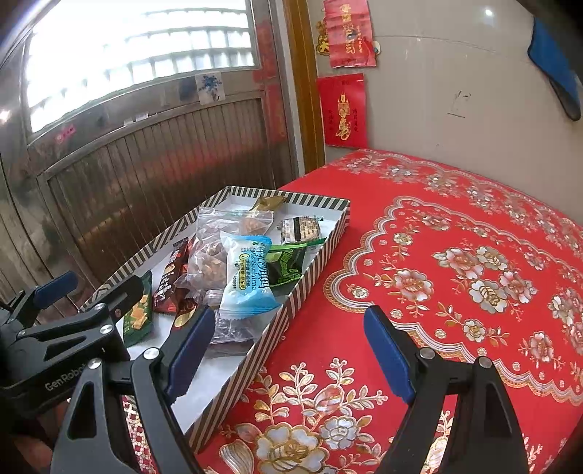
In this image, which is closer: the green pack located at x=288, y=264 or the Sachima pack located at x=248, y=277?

The Sachima pack, by the look of it.

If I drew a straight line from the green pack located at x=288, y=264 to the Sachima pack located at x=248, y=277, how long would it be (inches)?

Close to 2.8 in.

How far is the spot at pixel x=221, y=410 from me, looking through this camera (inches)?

Depth: 4.8 in.

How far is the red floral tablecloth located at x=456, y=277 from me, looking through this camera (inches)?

The camera is 8.1 in from the red floral tablecloth located at x=456, y=277.

